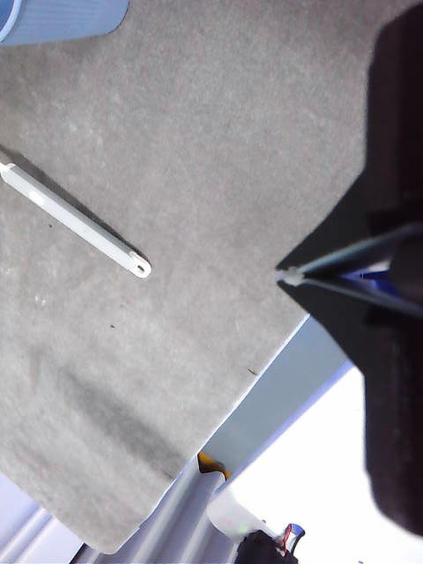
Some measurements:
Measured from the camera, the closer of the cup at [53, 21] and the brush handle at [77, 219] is the cup.
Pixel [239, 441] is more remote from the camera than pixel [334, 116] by 114 cm.
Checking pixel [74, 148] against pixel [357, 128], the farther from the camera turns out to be pixel [74, 148].
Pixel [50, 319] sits 46 cm from the camera.
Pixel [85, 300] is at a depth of 43 cm.
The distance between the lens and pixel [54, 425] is 56 cm.
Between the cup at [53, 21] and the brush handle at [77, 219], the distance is 17 cm.
